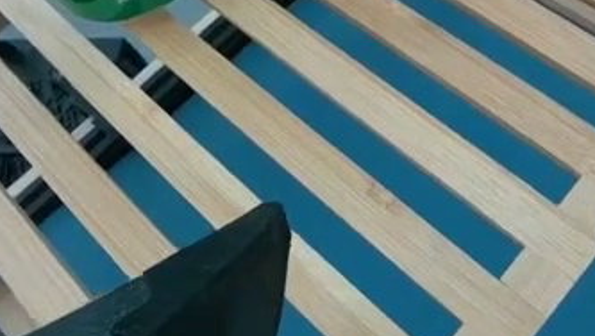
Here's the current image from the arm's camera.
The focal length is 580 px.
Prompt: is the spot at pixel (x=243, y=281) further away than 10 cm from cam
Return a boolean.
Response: False

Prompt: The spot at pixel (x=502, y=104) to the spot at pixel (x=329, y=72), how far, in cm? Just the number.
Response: 5.7

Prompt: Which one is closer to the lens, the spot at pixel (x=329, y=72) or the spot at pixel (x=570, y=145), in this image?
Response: spot at pixel (x=570, y=145)

